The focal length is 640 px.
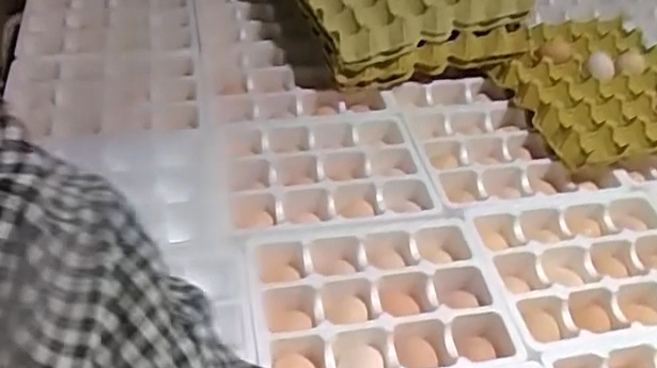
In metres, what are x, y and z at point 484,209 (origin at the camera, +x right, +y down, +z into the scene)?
(0.174, 0.029, 0.712)

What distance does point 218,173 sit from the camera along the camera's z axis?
28.53 inches

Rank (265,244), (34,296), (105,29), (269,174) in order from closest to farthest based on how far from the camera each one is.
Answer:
(34,296), (265,244), (269,174), (105,29)

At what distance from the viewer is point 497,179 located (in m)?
0.76

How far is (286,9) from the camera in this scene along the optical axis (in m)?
0.94

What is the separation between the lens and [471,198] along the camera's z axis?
0.72 m

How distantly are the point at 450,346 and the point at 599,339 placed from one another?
14.4 centimetres

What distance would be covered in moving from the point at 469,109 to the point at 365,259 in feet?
0.97

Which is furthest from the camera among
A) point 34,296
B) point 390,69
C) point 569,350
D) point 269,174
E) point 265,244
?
point 390,69

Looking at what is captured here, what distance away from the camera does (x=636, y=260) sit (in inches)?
27.04

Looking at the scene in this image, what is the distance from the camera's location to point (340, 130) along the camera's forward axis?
31.49 inches

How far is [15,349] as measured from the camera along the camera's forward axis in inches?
8.46

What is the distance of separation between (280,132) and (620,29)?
21.54 inches

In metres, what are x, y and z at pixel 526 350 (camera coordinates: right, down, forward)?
(0.182, 0.153, 0.586)

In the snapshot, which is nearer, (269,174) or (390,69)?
(269,174)

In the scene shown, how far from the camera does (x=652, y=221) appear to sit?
75.5 centimetres

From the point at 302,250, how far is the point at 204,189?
5.22 inches

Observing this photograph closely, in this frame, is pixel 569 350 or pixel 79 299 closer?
pixel 79 299

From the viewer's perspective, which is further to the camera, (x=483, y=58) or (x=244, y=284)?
(x=483, y=58)

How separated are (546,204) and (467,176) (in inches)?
3.71

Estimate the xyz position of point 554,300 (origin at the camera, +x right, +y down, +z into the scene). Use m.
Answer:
(0.228, 0.117, 0.643)

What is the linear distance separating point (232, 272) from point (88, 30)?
20.50 inches

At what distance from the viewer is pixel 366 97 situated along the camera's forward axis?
85.2cm
